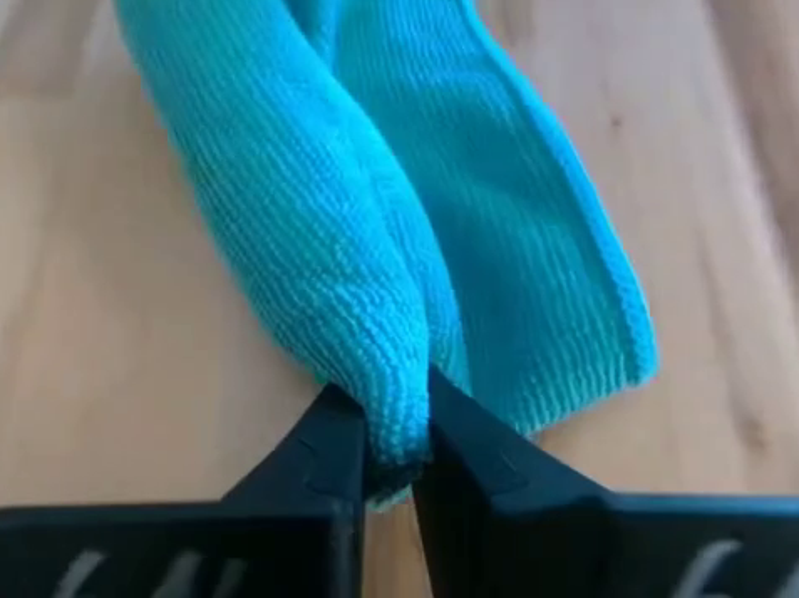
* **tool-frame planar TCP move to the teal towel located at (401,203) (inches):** 0.2 right, then 1.3 up
